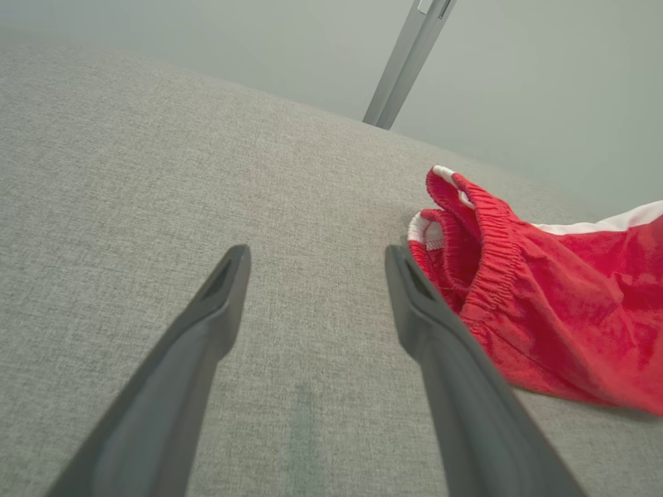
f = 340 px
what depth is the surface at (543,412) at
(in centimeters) Close to 18.6 cm.
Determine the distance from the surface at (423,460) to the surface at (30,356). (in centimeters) Straight line: 16.1 cm.
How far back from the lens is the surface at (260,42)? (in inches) It's about 22.4 in away.
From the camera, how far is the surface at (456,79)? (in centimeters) 64.0 cm or so.
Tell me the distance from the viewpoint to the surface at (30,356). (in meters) About 0.115 m from the camera.
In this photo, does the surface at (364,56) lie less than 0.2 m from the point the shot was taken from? No
